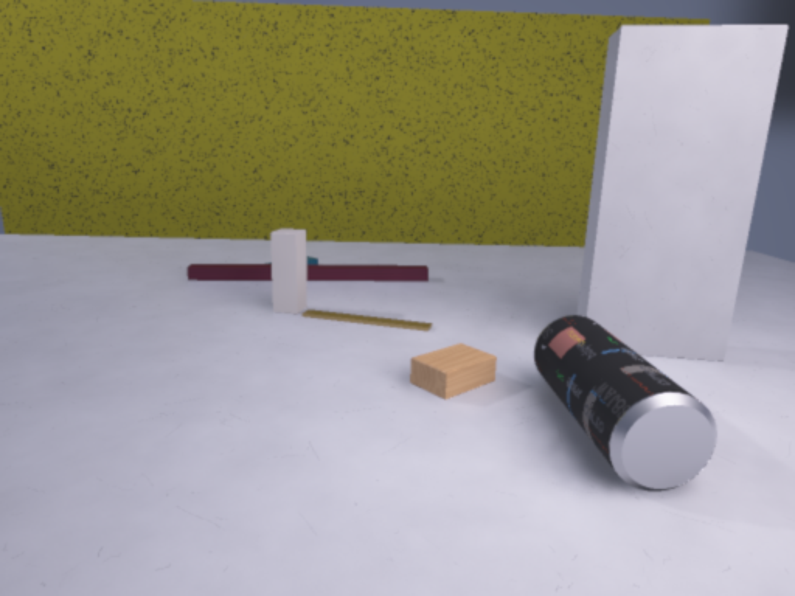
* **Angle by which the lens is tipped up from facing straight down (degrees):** 75
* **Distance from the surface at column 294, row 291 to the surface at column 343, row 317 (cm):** 5.7
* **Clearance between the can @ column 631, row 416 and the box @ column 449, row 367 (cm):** 2.6
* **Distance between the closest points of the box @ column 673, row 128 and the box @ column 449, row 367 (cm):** 10.9
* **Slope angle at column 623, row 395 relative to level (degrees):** 41
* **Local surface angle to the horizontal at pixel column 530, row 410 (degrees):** 0
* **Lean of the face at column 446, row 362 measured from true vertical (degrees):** 89
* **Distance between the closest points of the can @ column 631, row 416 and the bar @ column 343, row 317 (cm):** 13.3
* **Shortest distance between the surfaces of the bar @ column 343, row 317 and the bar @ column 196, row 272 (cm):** 13.4
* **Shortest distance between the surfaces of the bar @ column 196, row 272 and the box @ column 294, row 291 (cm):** 10.8
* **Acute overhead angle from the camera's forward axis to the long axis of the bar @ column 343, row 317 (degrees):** 74
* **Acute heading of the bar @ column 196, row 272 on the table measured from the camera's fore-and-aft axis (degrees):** 84
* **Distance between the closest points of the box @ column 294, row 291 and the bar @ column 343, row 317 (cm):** 0.7
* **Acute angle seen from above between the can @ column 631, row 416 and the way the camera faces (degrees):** 4
